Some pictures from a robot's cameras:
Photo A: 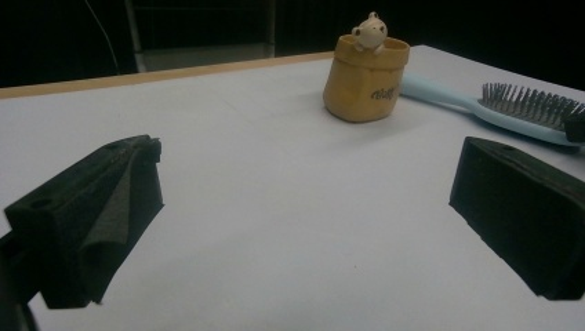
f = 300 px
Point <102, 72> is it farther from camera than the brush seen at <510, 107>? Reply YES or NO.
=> YES
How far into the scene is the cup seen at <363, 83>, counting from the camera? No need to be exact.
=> 30 cm
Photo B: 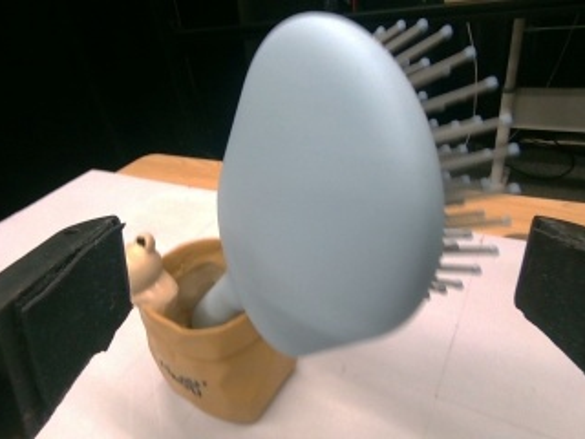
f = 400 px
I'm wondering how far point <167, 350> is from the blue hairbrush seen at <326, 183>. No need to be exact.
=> 14 cm
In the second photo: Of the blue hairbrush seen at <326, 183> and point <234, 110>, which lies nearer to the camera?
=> the blue hairbrush seen at <326, 183>
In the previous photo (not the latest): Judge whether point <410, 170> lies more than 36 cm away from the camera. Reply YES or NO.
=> NO
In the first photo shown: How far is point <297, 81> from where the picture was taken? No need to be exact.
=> 42 cm
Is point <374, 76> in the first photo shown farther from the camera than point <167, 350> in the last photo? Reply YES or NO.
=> YES
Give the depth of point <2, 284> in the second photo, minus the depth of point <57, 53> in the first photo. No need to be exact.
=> -117 cm
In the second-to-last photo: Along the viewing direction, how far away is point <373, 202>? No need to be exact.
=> 22 cm
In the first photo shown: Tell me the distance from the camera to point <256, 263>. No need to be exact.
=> 17 cm
